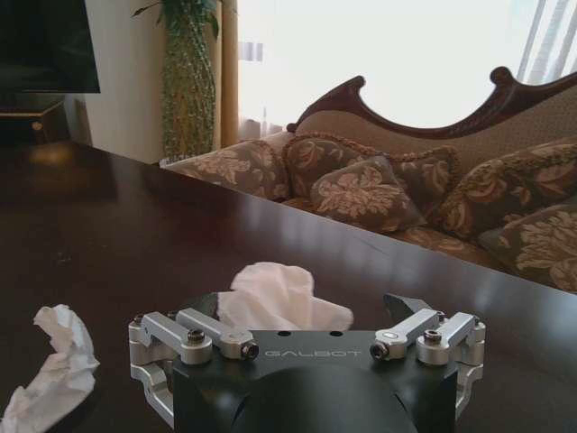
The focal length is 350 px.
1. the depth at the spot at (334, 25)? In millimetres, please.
Looks like 2074 mm.
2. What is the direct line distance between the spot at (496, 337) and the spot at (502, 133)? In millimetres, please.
Close to 1302 mm.
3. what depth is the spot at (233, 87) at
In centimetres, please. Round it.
About 252 cm from the camera.
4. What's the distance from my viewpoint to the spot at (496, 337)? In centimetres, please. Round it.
It's roughly 27 cm from the lens.
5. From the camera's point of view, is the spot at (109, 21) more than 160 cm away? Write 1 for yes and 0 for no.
1
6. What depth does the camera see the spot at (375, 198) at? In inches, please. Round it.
The depth is 48 in.
